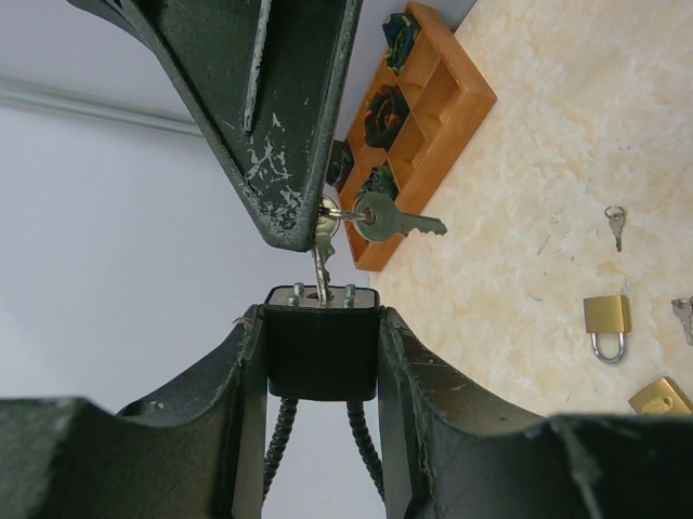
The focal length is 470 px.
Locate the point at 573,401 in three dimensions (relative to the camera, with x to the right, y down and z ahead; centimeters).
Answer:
(21.0, 13.2, 44.0)

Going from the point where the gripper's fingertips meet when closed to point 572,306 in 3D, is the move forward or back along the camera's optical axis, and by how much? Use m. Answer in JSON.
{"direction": "forward", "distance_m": 0.303}

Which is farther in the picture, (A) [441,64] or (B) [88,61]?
(B) [88,61]

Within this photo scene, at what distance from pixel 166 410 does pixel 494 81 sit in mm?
616

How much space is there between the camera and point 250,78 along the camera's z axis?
12.1 centimetres

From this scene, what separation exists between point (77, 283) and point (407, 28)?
620 millimetres

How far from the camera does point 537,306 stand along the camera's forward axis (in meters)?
0.49

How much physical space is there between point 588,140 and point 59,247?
0.71 meters

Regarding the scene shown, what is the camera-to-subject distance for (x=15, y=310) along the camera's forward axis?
0.62m

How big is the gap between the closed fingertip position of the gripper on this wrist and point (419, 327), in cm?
55.5

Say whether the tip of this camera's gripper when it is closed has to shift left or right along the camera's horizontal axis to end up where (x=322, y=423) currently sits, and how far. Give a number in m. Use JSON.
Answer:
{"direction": "left", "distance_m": 0.032}

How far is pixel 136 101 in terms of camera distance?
824mm

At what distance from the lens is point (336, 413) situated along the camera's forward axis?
741 millimetres

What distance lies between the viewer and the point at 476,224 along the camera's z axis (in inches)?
23.42

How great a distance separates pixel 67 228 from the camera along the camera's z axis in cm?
70.5

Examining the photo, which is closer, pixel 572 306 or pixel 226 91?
pixel 226 91

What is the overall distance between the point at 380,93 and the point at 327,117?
65.3 cm

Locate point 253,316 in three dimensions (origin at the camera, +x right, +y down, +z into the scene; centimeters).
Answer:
(-2.6, 1.6, 13.2)

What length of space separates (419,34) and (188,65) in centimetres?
64.1

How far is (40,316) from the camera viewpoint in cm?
63.4

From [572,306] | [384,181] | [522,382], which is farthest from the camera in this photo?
[384,181]

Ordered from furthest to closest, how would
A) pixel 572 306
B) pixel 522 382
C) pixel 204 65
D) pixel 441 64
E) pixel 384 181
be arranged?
1. pixel 384 181
2. pixel 441 64
3. pixel 522 382
4. pixel 572 306
5. pixel 204 65

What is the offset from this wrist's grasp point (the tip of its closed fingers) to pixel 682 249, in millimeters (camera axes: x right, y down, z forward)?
(265, -27, 219)

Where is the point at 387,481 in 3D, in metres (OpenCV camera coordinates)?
(0.010, 0.055, 0.116)

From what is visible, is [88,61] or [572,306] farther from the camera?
[88,61]

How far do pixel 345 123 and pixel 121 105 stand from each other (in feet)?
1.37

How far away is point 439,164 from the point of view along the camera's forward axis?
2.122 feet
